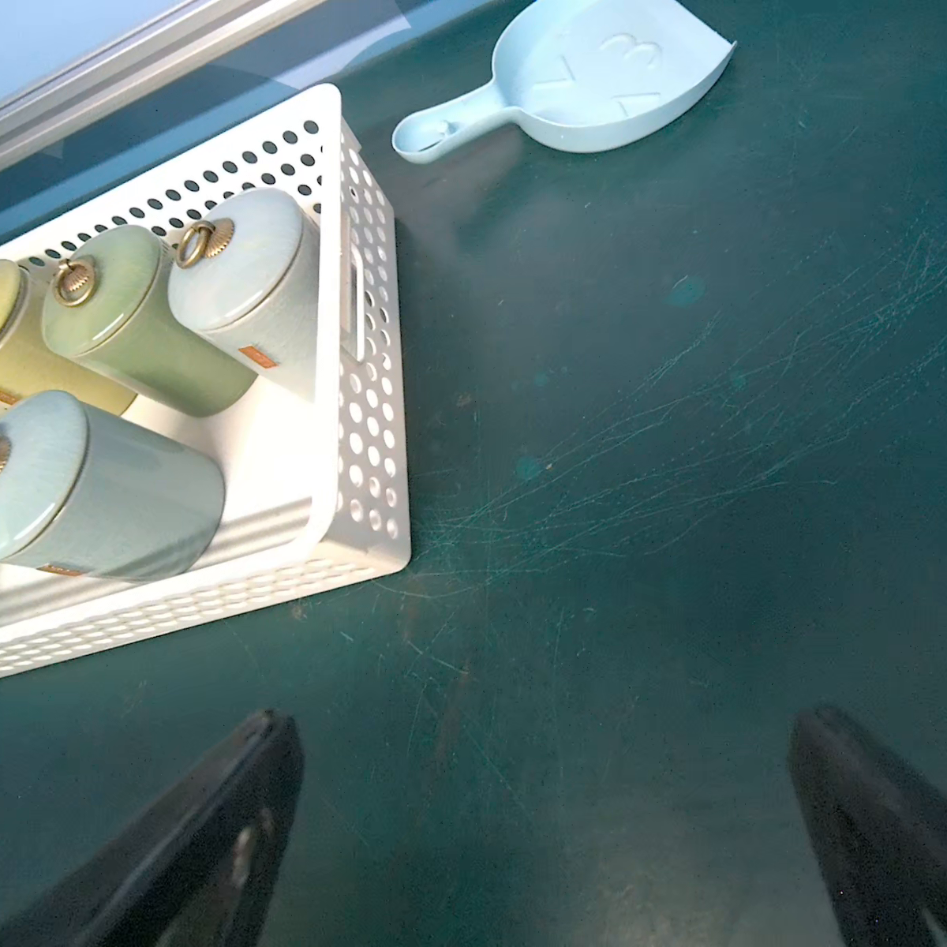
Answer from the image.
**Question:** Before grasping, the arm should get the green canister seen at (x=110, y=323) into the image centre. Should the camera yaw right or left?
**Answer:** left

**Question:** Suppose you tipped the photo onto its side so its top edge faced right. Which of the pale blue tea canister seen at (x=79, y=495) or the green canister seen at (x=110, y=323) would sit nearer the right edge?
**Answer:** the green canister

